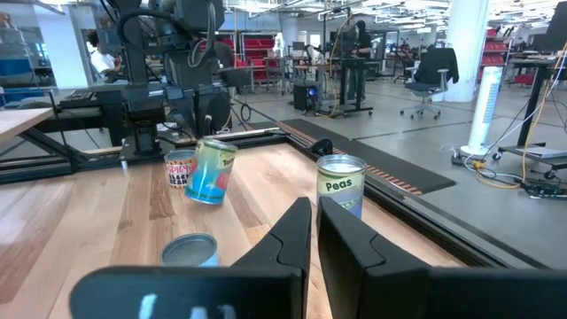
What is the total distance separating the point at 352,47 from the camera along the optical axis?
437.2 cm

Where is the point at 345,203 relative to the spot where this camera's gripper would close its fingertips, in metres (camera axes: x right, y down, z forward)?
(0.067, 0.037, 0.283)

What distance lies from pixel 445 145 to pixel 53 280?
3.671 meters

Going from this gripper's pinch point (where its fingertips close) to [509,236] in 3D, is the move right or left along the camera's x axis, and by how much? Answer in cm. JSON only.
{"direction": "right", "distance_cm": 133.9}

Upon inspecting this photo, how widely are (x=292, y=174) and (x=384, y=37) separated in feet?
16.143

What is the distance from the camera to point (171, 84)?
0.432m

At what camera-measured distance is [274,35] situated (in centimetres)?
481.0

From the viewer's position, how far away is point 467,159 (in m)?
2.851

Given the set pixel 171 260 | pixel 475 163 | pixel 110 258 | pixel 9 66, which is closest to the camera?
pixel 171 260

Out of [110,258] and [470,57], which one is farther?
[470,57]

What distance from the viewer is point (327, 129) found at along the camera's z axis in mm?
3994

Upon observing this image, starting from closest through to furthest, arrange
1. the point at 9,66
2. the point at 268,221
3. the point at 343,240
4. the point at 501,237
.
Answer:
1. the point at 343,240
2. the point at 268,221
3. the point at 501,237
4. the point at 9,66

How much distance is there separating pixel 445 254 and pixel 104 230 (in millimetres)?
484

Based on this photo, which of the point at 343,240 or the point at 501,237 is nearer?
the point at 343,240

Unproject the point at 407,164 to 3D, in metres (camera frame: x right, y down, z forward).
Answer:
(1.167, 0.019, 2.832)

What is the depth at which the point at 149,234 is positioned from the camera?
423 mm

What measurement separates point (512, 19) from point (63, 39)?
675.8 cm

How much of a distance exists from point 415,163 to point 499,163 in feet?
2.589

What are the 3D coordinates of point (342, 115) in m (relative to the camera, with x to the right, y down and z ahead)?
(0.886, -0.778, 4.773)

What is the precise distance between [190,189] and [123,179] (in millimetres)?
240

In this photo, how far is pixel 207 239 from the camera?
357mm

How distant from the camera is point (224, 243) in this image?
0.400m

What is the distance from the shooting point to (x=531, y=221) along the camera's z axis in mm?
1881

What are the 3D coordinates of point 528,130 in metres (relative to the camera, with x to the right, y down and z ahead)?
(2.442, -0.324, 2.901)

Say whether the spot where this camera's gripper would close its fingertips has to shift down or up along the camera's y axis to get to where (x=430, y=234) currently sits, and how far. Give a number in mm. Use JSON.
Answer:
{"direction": "down", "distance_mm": 82}

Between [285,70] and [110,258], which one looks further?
[285,70]

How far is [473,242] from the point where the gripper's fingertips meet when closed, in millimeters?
359
